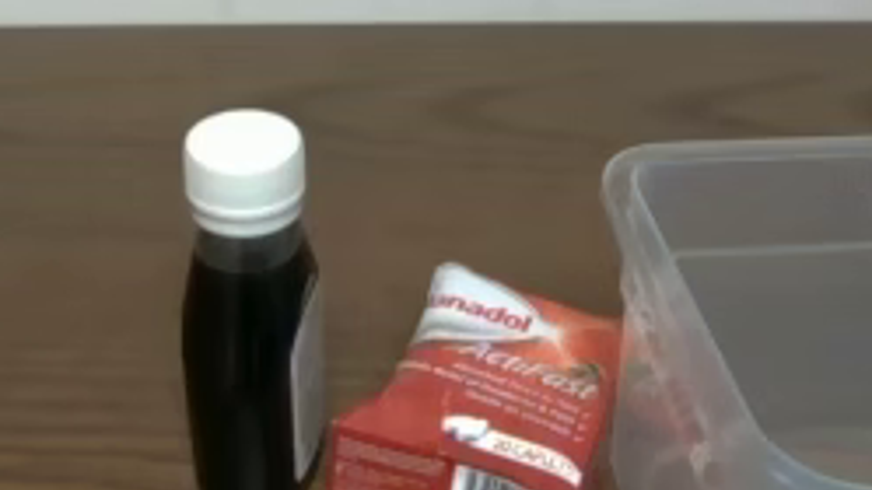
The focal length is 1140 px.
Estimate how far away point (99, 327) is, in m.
0.398
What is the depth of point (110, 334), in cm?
39.4
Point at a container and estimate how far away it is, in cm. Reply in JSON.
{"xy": [852, 267], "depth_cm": 31.8}
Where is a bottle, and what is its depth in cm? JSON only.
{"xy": [253, 278], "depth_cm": 28.3}
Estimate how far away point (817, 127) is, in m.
0.523
